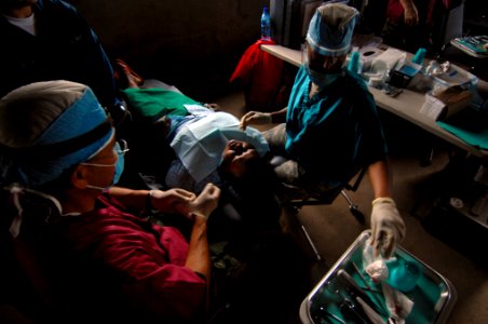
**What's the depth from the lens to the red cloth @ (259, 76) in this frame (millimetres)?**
Maybe 2276 millimetres.

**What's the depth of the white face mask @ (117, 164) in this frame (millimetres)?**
Maybe 989 millimetres.

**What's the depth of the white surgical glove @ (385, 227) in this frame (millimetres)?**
Maybe 985 millimetres.

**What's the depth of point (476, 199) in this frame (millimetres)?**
Maybe 1542 millimetres.

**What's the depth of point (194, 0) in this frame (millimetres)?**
Maybe 2292 millimetres.

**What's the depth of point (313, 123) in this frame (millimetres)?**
Maybe 1216 millimetres.

